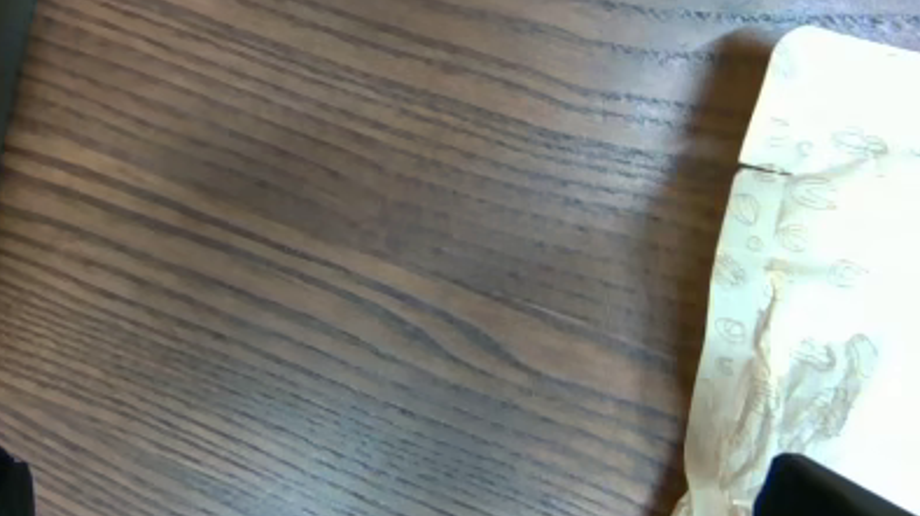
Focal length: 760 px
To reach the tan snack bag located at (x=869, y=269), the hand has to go right.
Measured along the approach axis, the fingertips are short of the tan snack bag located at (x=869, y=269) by 3.9 centimeters.
